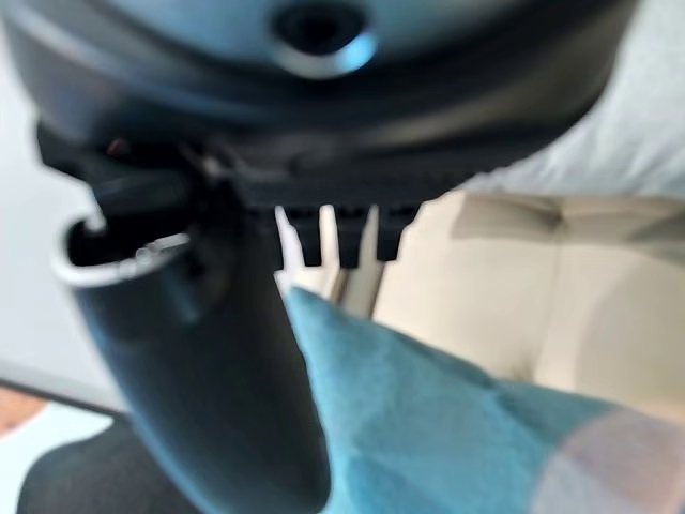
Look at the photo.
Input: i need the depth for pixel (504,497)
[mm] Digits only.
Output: 107
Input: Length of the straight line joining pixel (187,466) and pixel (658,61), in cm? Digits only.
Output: 33.1
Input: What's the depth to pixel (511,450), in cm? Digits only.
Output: 11.7
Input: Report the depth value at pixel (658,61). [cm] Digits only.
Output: 20.7
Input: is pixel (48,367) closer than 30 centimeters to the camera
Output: Nope.
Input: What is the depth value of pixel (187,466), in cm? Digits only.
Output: 6.7
